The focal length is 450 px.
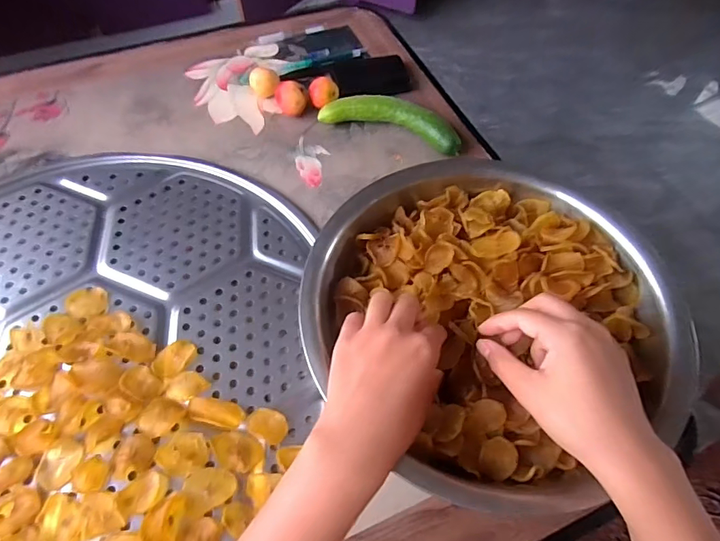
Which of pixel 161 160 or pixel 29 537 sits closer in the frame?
pixel 29 537

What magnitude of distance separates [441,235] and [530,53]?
7.036ft

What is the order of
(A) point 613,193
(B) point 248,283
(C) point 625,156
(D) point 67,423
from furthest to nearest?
(C) point 625,156 > (A) point 613,193 > (B) point 248,283 > (D) point 67,423

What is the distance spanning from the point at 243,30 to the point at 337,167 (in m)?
0.326

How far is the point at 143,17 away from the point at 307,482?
7.416 feet

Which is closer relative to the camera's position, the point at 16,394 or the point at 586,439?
the point at 586,439

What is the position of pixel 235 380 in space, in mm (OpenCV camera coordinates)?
(-115, 102, 421)

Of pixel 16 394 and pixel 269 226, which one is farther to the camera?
pixel 269 226

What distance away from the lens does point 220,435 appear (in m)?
0.391

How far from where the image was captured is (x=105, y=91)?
2.080 feet

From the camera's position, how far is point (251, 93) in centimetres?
63.8

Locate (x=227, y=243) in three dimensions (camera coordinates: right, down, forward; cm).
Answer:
(-14.6, -3.0, 50.1)

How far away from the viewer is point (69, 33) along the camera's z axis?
1787 mm

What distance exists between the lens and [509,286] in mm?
407

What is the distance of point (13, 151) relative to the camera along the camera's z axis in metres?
0.572

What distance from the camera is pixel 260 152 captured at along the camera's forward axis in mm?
580

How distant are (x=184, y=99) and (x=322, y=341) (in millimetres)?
449

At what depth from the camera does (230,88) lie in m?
0.644

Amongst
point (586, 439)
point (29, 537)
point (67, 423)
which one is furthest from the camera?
point (67, 423)

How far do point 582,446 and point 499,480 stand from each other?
0.079 metres

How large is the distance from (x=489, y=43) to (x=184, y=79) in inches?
75.33

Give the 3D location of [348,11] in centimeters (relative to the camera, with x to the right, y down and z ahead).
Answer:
(-2.0, -43.5, 76.4)

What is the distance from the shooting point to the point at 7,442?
0.386 m
